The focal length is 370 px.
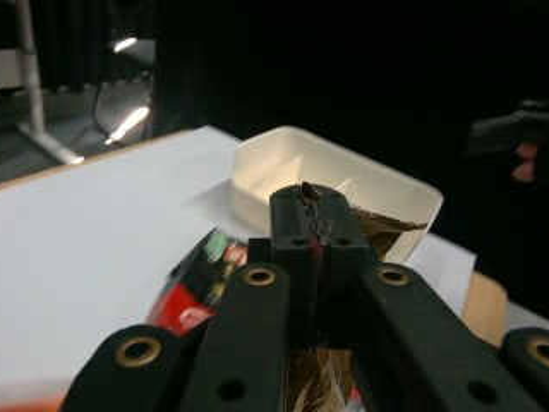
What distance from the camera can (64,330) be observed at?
11.77 inches

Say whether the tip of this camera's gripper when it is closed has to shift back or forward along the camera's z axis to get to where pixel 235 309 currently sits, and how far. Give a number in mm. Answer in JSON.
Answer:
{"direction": "back", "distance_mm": 51}

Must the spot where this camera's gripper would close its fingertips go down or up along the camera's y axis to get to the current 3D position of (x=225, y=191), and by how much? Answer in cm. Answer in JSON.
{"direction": "up", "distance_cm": 2.8}

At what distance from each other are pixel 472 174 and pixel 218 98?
949 mm

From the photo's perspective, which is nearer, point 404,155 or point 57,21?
point 404,155

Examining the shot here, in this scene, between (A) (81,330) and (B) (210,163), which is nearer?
(A) (81,330)

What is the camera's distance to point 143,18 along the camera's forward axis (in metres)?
2.072

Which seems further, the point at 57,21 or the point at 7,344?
the point at 57,21

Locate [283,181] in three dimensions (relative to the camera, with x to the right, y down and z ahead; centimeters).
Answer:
(1.3, -3.4, 50.5)

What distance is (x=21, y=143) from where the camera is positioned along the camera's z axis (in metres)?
1.675

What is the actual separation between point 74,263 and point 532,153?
410 millimetres

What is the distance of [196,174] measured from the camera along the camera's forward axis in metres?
0.548

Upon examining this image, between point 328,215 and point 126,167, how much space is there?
48.7 cm

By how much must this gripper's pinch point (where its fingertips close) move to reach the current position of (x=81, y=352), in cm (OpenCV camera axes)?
(-15.9, 10.7, 17.4)

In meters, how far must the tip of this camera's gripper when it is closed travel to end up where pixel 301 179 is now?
0.433

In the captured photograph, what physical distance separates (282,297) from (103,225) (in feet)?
1.299

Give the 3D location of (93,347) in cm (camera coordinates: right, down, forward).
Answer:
(-14.4, 11.3, 29.3)

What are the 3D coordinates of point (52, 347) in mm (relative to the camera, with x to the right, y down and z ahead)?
(-173, 110, 285)

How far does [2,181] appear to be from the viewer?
1429 millimetres

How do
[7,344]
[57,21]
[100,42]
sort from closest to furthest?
1. [7,344]
2. [57,21]
3. [100,42]

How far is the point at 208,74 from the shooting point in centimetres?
144.8

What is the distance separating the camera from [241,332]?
5.8 centimetres

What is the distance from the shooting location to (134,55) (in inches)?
63.24

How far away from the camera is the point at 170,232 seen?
0.430 m

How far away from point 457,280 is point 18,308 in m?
0.482

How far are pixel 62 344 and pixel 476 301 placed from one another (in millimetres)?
462

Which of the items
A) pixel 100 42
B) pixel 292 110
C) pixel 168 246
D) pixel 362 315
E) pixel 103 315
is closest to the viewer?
pixel 362 315
